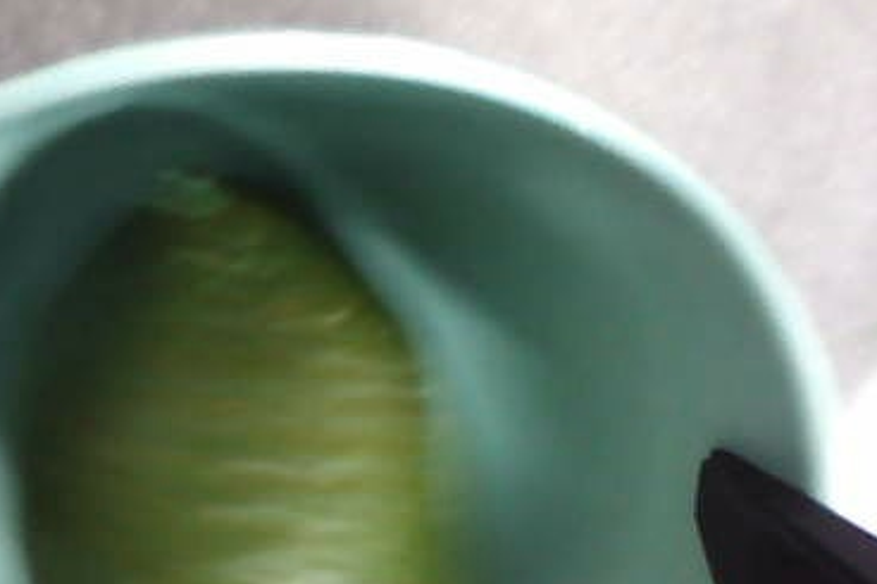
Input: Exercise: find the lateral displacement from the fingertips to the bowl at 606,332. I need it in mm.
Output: Should be 40 millimeters right.
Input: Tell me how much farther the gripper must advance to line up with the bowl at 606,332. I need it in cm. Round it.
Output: Estimated 3 centimeters.
